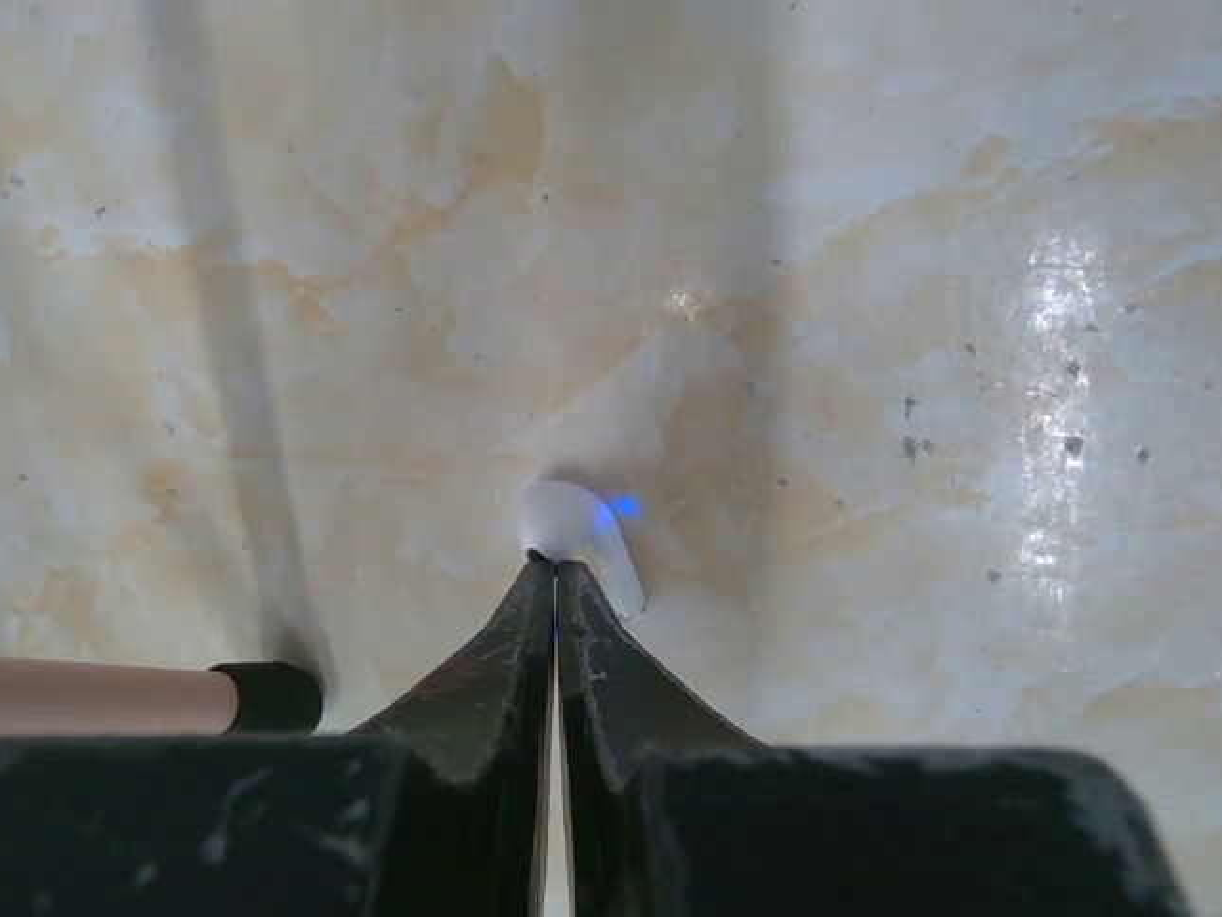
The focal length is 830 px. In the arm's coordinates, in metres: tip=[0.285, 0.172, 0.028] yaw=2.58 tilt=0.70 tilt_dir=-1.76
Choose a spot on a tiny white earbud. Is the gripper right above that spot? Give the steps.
Tiny white earbud: at (575, 522)
Where the gripper would land: (579, 553)
Error right in the picture ≈ -0.002 m
Error up in the picture ≈ 0.006 m
Picture right, in the arm's axes = (cos(yaw), sin(yaw)) = (cos(2.58), sin(2.58)) = (-0.846, 0.533)
Picture up, in the arm's axes = (-sin(yaw), cos(yaw)) = (-0.533, -0.846)
Move = error right × picture right + error up × picture up = -0.002 × (-0.846, 0.533) + 0.006 × (-0.533, -0.846) = (-0.002, -0.006) m
New position = tip + move = (0.285, 0.172) + (-0.002, -0.006) = (0.283, 0.166) m
Length of the move = √((-0.002)² + (-0.006)²) = 0.006 m
Lined up (within 0.02 m)? 0.006 < 0.02, so yes
